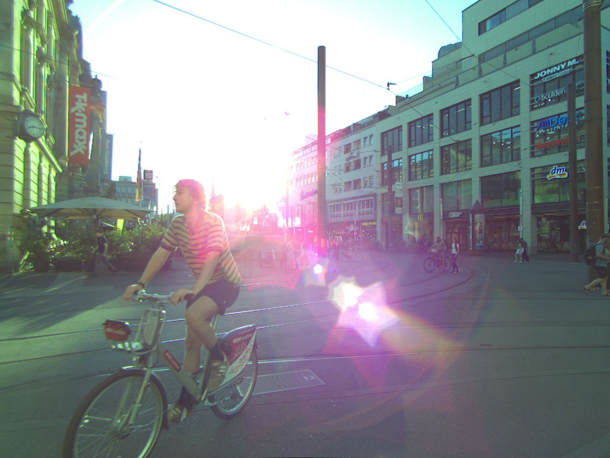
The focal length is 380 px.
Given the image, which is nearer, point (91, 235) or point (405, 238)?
point (91, 235)

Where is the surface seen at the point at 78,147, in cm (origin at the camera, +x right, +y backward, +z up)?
(-1812, -2996, 630)

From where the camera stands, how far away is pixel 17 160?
51.7ft

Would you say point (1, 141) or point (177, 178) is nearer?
point (177, 178)

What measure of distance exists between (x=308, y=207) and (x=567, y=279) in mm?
63739

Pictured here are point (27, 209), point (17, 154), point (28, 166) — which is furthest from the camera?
point (28, 166)

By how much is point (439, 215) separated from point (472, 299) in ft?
115

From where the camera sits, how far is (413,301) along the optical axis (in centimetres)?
854

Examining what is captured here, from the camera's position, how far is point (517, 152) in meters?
37.3

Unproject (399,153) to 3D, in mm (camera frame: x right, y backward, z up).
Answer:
(13105, -52038, 9999)

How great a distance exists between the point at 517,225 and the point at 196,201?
122 ft

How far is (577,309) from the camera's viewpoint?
7626mm

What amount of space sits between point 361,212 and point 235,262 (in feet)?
188

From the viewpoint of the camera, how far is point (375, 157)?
56.7m

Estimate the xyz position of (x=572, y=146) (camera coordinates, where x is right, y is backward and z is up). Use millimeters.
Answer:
(23340, -32938, 6914)

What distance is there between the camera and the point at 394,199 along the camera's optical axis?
50.9 m

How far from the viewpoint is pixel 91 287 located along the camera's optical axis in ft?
36.1

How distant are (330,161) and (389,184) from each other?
17.4 meters

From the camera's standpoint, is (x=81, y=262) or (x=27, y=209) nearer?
(x=81, y=262)

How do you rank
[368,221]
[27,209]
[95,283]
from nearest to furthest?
[95,283] → [27,209] → [368,221]

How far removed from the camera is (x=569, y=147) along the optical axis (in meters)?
28.7

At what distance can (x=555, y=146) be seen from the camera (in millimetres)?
34591

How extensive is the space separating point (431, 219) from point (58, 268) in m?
46.6
